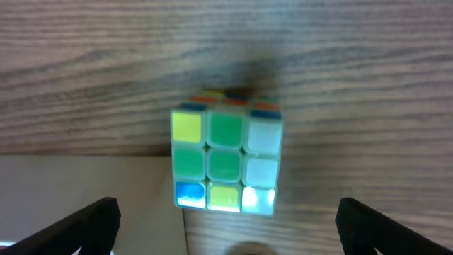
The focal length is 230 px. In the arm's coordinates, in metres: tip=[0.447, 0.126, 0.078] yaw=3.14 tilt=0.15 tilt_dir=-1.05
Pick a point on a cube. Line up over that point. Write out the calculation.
Cube: at (258, 197)
Where the gripper would land: (228, 177)
Gap right in the image ≈ 0.017 m
Gap up in the image ≈ -0.011 m
Image right, in the arm's axes = (cos(yaw), sin(yaw)) = (cos(3.14), sin(3.14)) = (-1.000, 0.002)
Image up, in the arm's axes = (-sin(yaw), cos(yaw)) = (-0.002, -1.000)
Move = gap right × image right + gap up × image up = 0.017 × (-1.000, 0.002) + (-0.011) × (-0.002, -1.000) = (-0.017, 0.011) m
Goal = tip + move = (0.447, 0.126) + (-0.017, 0.011) = (0.430, 0.137) m
Length of the move = √((-0.017)² + 0.011²) = 0.02025 m
Lined up to begin with (within 0.02 m)? 0.02025 ≥ 0.02, so no
